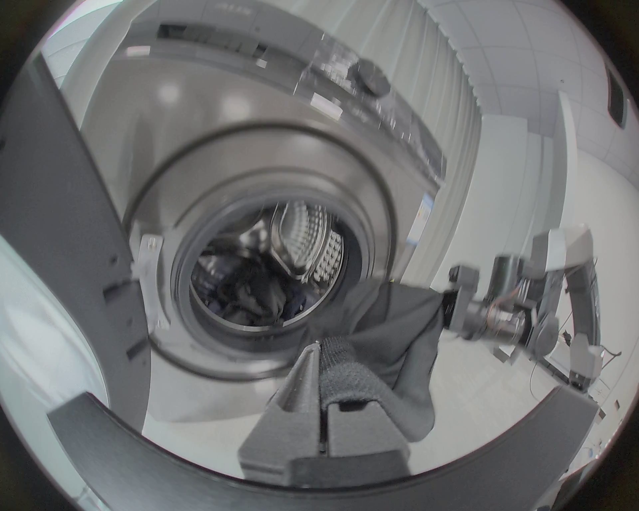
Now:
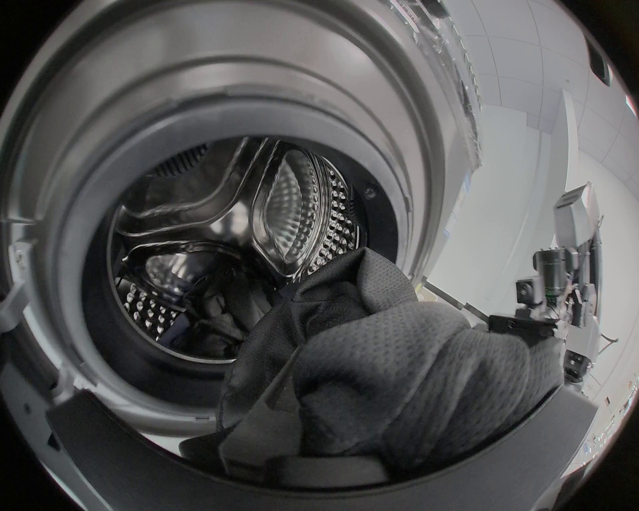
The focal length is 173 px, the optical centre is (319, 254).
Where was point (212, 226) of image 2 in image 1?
[240, 237]
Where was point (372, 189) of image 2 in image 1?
[338, 219]
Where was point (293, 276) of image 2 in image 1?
[302, 277]
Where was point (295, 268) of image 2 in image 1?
[304, 270]
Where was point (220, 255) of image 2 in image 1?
[245, 259]
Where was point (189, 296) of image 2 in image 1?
[221, 287]
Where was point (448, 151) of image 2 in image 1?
[394, 187]
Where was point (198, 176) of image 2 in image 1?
hidden
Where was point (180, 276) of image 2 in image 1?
[213, 273]
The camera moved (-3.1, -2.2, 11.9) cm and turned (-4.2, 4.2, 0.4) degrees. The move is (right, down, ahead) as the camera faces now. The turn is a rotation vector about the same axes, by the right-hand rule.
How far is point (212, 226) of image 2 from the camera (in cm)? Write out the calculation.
Same point in image 1: (240, 237)
Lens distortion: too large to triangulate
Depth ≈ 31.0 cm
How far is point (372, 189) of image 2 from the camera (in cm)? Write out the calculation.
Same point in image 1: (338, 219)
Lens distortion: small
Corrected for the turn = (338, 219) rotated by (4.2, -4.2, -0.4) degrees = (325, 206)
Disparity in x = 325 − 372 = -47 px
Pixels from centre = 325 − 319 = 6 px
Depth = (focal length × move right − pixels from centre × move ahead) ÷ disparity = (173 × (-3.1) − 6 × 11.9) ÷ (-47) = (-536.3 − 71.4) ÷ (-47) = -607.7 ÷ (-47) = 12.9 cm
